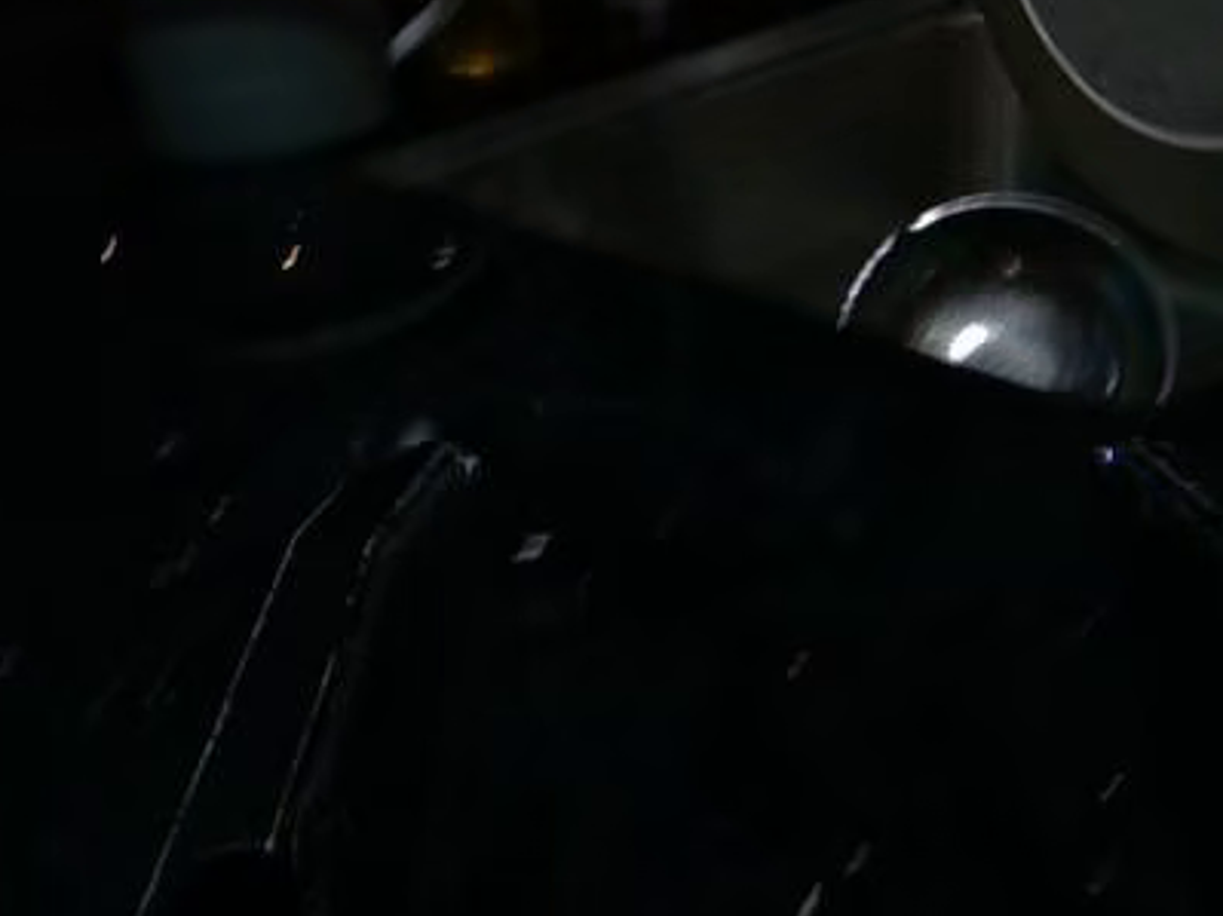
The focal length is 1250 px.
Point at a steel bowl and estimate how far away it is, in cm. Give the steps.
Location: (1016, 301)
Edges: (883, 243), (1175, 336)
Size in the image = √((1175 − 883)² + (336 − 243)²) = 306 px
True size ≈ 15.9 cm
Depth = focal length × true size ÷ size in the image = 1250 × 15.9 ÷ 306 = 65.0 cm
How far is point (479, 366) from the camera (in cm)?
33.2
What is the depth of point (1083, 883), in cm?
17.0
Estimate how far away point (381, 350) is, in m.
0.345
